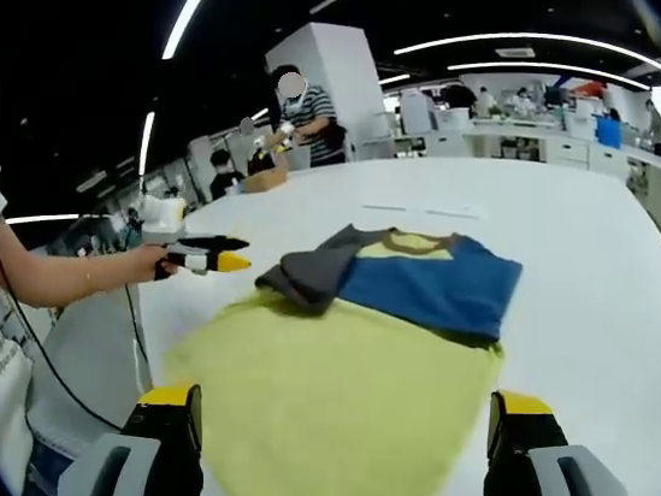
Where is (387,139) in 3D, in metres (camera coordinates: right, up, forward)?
(0.604, 1.210, 2.582)

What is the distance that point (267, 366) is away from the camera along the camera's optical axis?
249 mm

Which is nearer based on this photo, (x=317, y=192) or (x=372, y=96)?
(x=317, y=192)

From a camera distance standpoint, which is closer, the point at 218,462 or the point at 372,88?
the point at 218,462

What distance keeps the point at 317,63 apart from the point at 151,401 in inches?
134.21

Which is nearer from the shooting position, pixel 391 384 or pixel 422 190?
pixel 391 384

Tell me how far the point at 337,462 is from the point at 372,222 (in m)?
0.446

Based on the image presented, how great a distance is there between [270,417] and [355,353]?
10.4 cm

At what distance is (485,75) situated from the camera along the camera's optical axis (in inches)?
152.26

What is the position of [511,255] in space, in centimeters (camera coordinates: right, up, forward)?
(25.0, -0.5, 29.1)

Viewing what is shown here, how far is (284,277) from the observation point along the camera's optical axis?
341 mm

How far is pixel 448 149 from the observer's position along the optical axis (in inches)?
82.45

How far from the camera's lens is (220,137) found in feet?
15.975

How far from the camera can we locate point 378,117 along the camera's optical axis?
2.549 metres

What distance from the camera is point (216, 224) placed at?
99.2 centimetres

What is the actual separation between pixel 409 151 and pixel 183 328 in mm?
3038

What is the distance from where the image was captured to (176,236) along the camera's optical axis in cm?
33.5

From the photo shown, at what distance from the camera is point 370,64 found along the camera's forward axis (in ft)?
9.745

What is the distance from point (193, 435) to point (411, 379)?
0.176 m

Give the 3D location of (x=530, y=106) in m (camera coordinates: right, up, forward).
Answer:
(3.616, 2.780, 3.104)

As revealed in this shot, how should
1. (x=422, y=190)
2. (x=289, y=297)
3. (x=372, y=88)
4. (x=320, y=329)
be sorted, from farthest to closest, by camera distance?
(x=372, y=88), (x=422, y=190), (x=289, y=297), (x=320, y=329)

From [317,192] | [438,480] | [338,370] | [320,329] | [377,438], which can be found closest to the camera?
[438,480]

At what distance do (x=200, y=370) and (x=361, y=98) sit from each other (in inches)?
133.99
